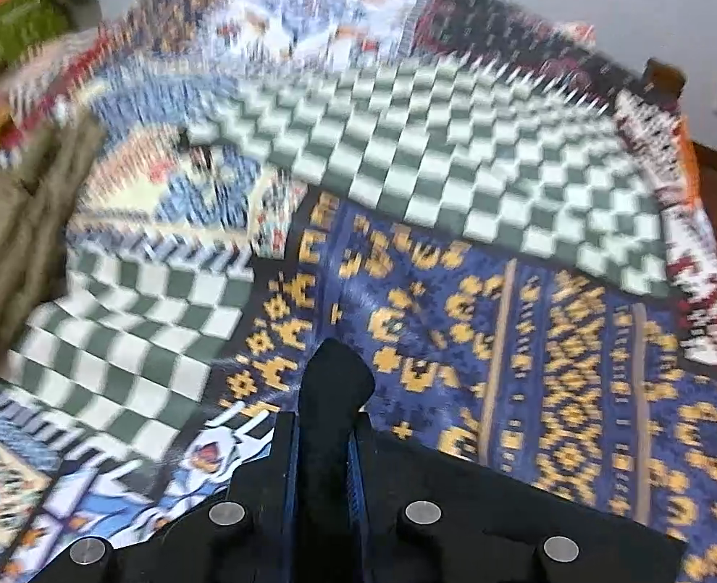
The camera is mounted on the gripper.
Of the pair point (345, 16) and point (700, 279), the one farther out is point (345, 16).
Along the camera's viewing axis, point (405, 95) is 0.288 meters out.
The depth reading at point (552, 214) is 0.220 meters.
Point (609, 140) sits 0.268 meters from the camera.
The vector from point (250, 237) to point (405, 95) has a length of 0.171 meters.
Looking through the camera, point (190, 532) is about 0.068 meters away.
